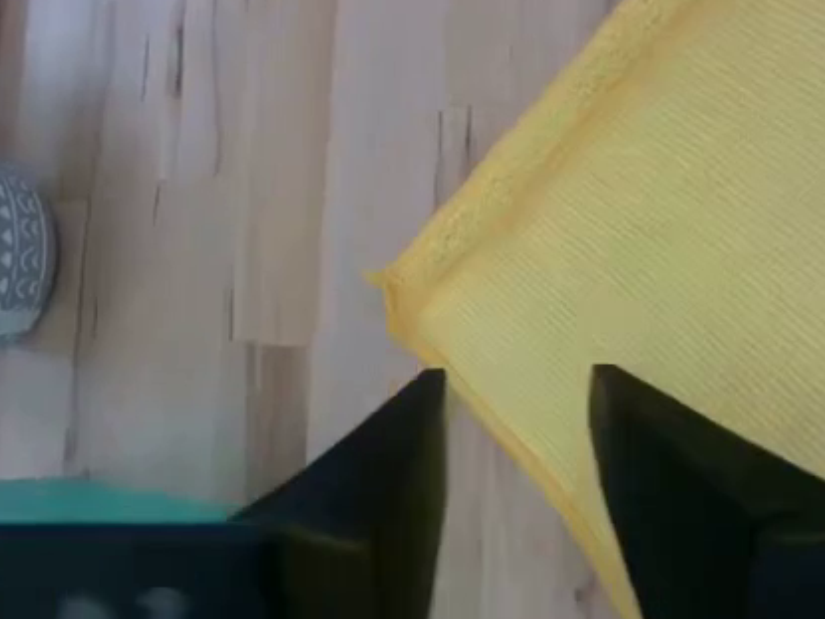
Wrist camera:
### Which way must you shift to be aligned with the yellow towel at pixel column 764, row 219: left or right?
right

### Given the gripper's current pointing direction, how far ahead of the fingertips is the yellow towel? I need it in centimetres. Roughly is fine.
6 cm

